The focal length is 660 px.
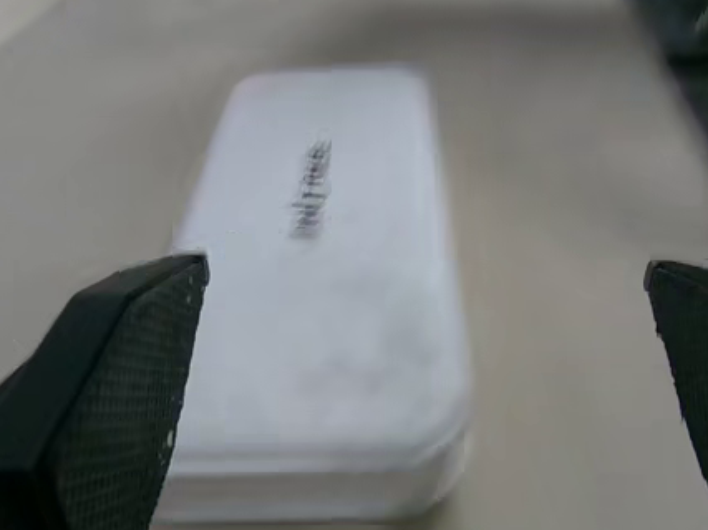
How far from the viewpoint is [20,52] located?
0.362m

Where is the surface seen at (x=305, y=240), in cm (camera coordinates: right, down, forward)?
(-1.3, -0.7, 18.3)

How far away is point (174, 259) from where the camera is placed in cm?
9.7

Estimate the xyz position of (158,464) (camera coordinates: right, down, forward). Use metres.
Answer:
(-0.024, 0.025, 0.082)

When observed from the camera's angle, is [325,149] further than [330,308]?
Yes

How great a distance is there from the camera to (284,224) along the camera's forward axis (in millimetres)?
189

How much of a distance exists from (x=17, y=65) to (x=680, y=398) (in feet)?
1.203

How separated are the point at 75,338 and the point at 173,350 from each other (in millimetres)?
19

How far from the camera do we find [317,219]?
0.190 metres

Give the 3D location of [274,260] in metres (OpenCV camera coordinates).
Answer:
(-0.021, -0.001, 0.178)

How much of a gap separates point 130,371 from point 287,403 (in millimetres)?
75

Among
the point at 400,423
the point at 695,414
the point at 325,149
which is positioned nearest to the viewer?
the point at 695,414

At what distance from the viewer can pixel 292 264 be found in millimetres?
177

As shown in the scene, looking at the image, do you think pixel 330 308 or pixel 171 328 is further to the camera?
pixel 330 308

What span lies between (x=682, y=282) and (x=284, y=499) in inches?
3.74

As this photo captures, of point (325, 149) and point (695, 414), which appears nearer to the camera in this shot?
point (695, 414)

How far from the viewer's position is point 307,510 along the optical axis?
5.80 inches

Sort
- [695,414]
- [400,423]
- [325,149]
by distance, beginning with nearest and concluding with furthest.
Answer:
[695,414]
[400,423]
[325,149]

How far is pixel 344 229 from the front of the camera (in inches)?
7.31

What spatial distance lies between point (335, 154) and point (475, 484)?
112mm

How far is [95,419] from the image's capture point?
6.6cm

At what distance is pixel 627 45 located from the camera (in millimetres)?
319
